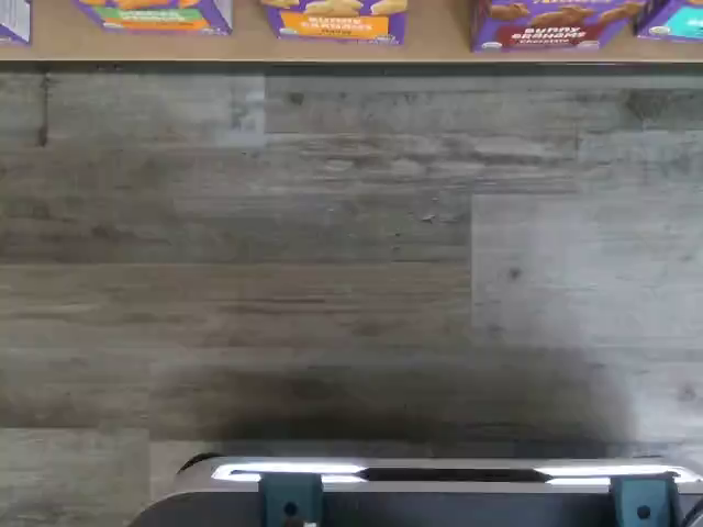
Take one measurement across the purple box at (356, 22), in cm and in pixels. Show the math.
True size ~ 13.9 cm
Edge pixels: (269, 22), (405, 22)
Size in the image = 405 - 269 = 136 px
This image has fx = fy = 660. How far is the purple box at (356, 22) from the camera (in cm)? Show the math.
Depth = focal length * true size / size in the image = 660 * 13.9 / 136 = 67.5 cm
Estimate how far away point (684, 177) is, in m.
0.781
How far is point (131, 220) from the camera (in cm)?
79.8
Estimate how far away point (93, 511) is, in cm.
80.1
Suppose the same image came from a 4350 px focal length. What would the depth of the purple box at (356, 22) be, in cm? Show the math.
Depth = focal length * true size / size in the image = 4350 * 13.9 / 136 = 444.6 cm
